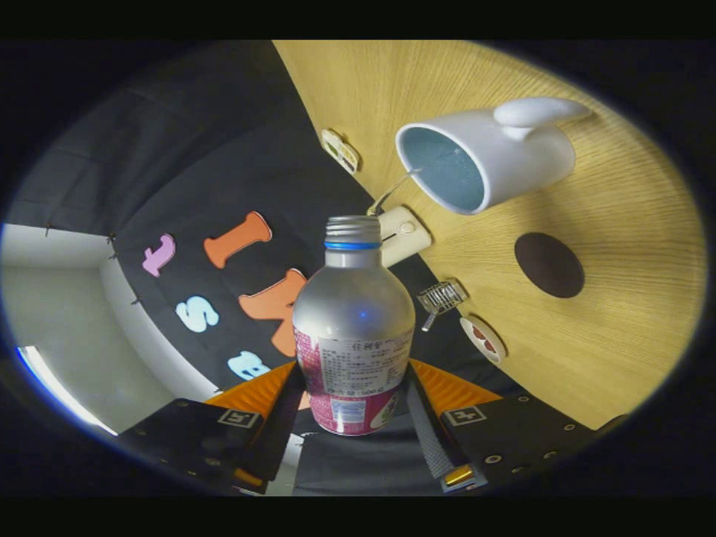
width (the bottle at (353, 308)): 6 centimetres.
